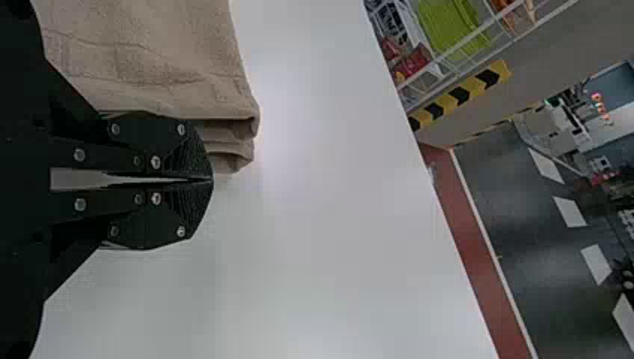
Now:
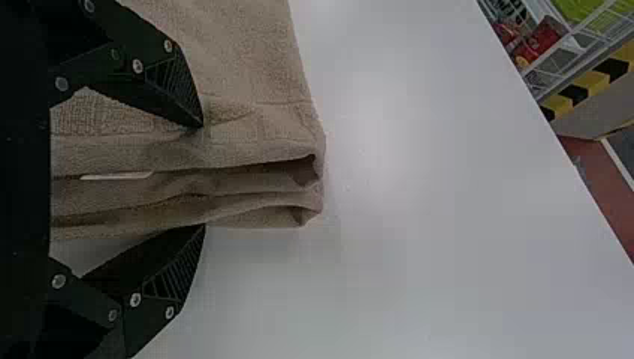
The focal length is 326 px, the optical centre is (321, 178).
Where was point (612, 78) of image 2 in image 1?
[459, 102]
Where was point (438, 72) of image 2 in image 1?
[339, 74]
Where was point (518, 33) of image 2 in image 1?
[399, 52]
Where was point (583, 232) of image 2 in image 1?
[424, 203]
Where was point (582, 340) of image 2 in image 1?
[415, 269]
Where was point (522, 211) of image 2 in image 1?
[388, 185]
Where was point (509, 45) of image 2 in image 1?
[391, 61]
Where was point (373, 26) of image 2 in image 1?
[291, 26]
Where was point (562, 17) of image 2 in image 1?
[430, 46]
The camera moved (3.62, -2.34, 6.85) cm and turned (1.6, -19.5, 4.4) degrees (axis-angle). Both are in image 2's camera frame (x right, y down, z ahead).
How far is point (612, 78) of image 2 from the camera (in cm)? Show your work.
Match in image 1: (459, 102)
Lens distortion: small
With the camera's turn undone = (459, 102) rotated by (-1.6, 19.5, -4.4) degrees = (609, 77)
Disparity in x = 609 - 612 = -3 px, too small to triangulate
Depth ≈ 169.3 cm
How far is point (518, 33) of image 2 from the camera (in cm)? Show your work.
Match in image 1: (399, 52)
Lens distortion: small
With the camera's turn undone = (399, 52) rotated by (-1.6, 19.5, -4.4) degrees = (518, 33)
Disparity in x = 518 - 518 = 0 px, too small to triangulate
Depth ≈ 143.9 cm
